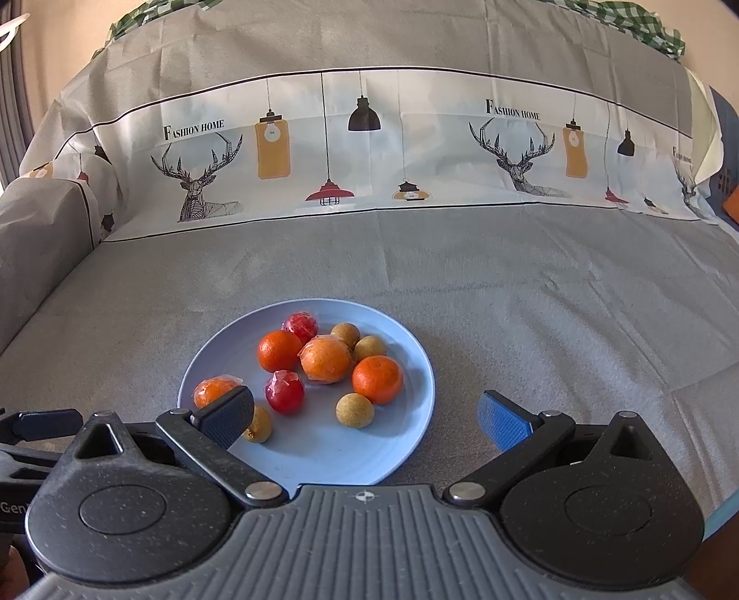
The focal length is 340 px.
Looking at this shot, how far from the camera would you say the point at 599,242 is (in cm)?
44.8

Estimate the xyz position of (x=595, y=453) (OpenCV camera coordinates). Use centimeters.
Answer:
(5.2, 3.3, 6.1)

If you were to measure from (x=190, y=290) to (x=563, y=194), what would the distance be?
2.191ft

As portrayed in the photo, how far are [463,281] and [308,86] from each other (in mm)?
447

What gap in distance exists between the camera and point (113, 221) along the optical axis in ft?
1.779

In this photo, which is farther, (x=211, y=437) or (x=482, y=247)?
(x=482, y=247)

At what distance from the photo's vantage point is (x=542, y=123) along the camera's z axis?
0.562 metres

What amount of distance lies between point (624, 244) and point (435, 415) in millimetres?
459

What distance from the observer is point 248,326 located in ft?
1.014

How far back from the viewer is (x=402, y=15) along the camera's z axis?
463mm

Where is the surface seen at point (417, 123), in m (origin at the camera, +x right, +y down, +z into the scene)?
(0.094, -0.342, 0.562)

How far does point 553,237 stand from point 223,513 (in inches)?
20.78

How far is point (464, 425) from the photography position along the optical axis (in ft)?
0.803

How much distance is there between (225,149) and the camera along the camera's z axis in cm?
55.9

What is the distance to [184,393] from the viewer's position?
241mm

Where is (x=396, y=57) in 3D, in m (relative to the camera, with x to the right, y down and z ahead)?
(0.054, -0.457, 0.504)

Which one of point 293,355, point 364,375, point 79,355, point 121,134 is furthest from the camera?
point 121,134

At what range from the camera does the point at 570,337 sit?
1.011 ft

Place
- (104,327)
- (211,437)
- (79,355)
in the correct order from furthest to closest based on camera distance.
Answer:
(104,327) > (79,355) > (211,437)

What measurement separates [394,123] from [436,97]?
3.81 inches

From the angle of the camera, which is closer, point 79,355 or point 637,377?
point 637,377

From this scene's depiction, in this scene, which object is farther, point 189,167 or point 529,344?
point 189,167

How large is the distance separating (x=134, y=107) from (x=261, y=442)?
671 millimetres
